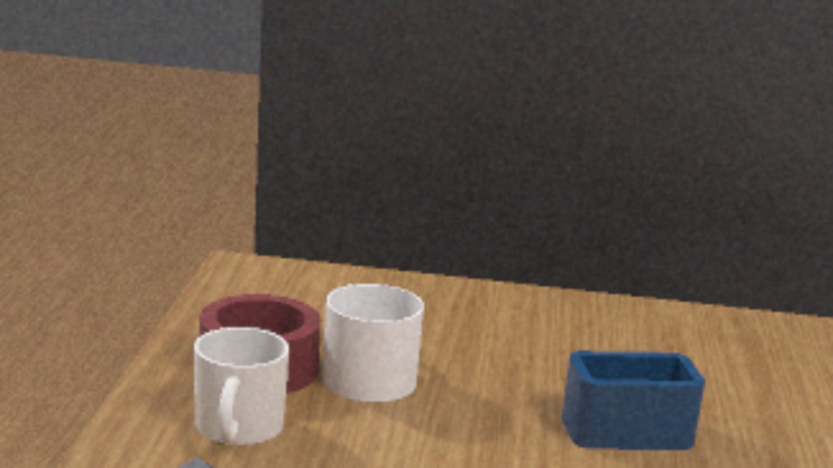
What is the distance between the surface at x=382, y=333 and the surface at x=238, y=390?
~138 mm
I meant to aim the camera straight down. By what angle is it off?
~70°
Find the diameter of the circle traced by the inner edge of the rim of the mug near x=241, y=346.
~67 mm
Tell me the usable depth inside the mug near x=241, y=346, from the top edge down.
~61 mm
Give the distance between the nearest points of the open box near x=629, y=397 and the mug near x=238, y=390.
~226 mm
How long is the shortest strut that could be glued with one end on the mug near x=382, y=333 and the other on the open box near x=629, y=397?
~124 mm
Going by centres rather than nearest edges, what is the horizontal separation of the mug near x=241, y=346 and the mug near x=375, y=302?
~136 mm
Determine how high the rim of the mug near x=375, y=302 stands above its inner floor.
~70 mm
